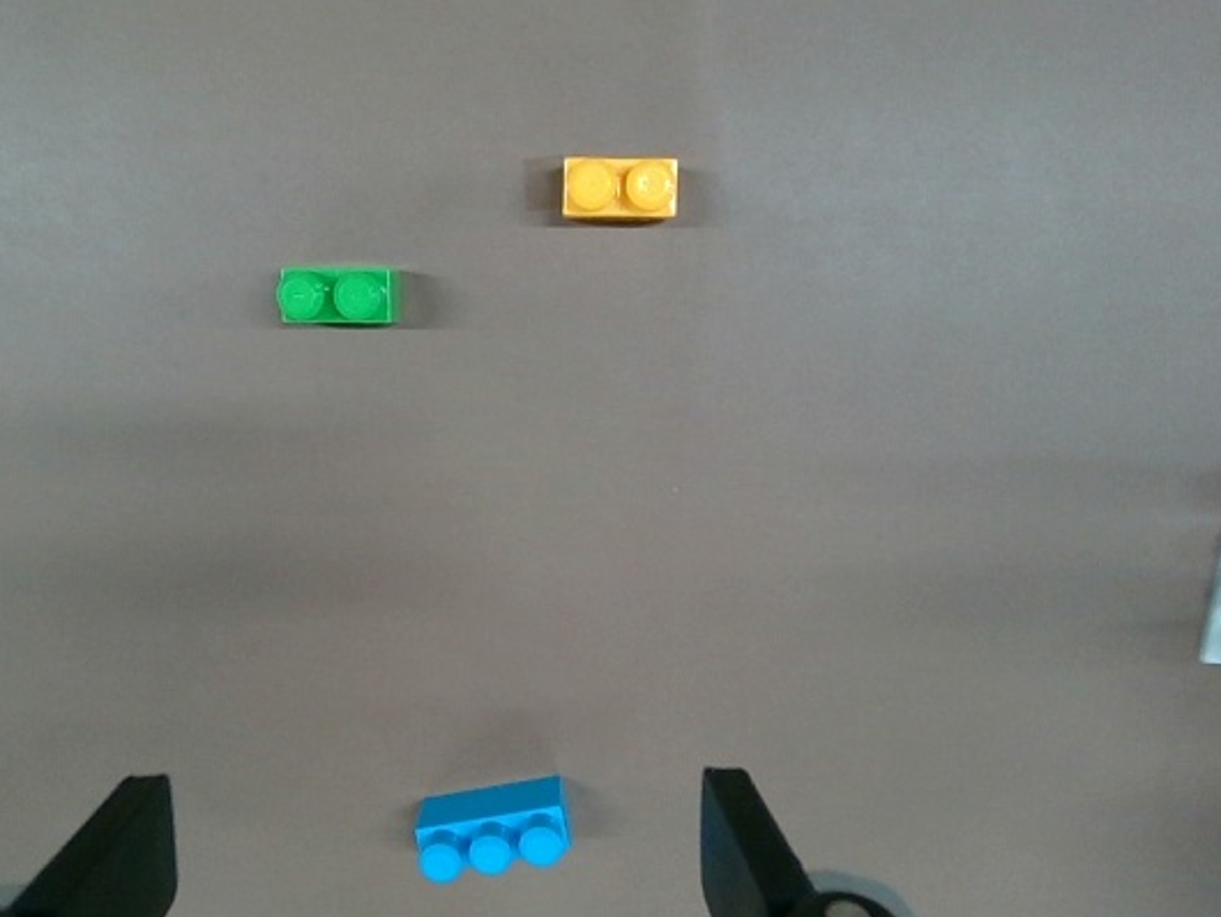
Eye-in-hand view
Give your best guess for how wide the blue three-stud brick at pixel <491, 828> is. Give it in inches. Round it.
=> 2 in
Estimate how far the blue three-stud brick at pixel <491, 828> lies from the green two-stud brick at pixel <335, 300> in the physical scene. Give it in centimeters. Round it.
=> 33 cm
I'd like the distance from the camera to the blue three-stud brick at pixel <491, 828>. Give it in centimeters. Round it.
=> 55 cm
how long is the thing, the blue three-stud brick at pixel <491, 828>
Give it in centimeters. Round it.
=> 10 cm
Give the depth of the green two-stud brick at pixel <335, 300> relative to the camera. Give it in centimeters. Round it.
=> 49 cm
